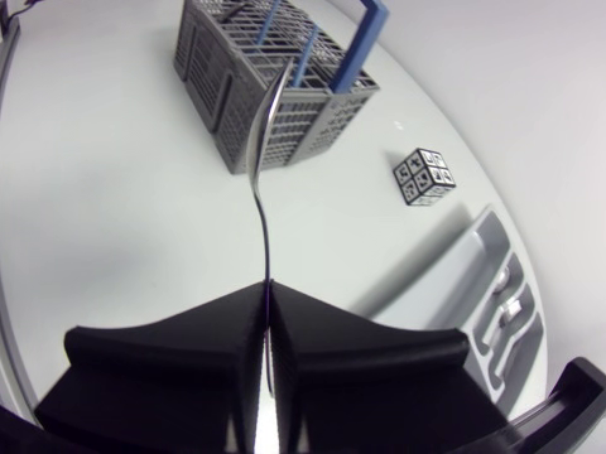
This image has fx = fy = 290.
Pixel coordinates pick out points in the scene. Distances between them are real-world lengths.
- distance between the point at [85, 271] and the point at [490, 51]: 84.4 centimetres
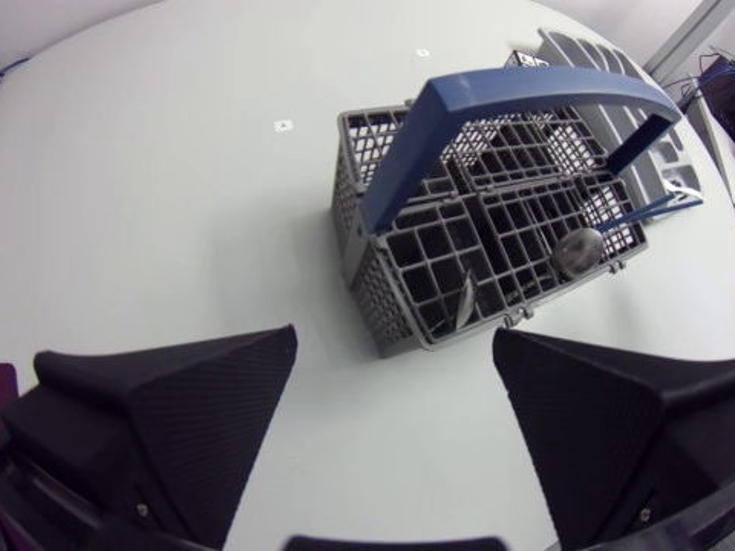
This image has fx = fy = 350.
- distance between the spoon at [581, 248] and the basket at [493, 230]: 5.3 centimetres
